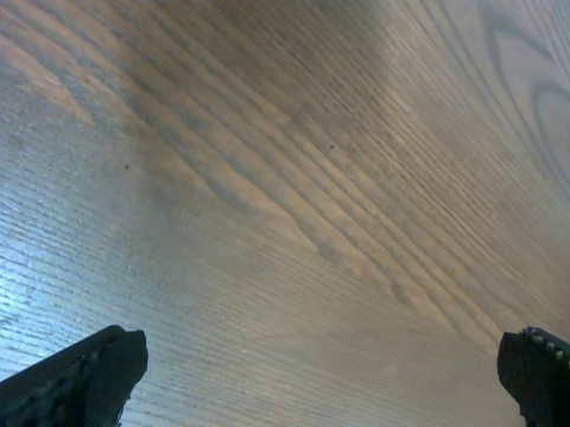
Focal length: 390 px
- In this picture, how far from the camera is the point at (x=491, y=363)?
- approximately 39.3 cm
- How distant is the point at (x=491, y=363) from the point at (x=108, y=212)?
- approximately 39.6 cm
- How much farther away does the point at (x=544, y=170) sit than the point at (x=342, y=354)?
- approximately 7.5 cm
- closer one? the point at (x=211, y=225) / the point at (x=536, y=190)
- the point at (x=211, y=225)
